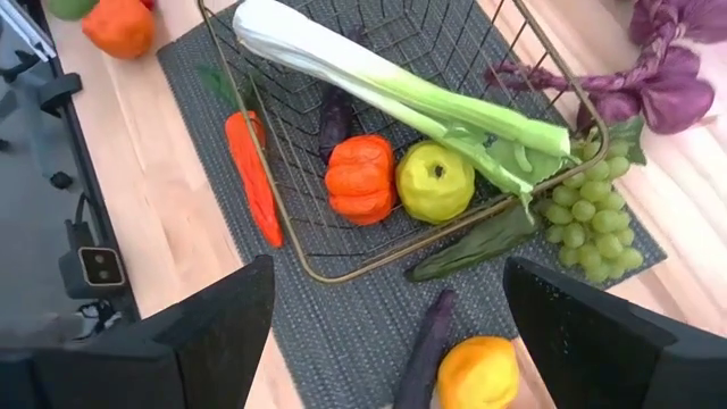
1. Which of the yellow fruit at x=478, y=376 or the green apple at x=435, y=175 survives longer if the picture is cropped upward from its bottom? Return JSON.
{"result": "the green apple"}
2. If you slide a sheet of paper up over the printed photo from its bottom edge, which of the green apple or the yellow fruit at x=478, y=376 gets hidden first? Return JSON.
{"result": "the yellow fruit"}
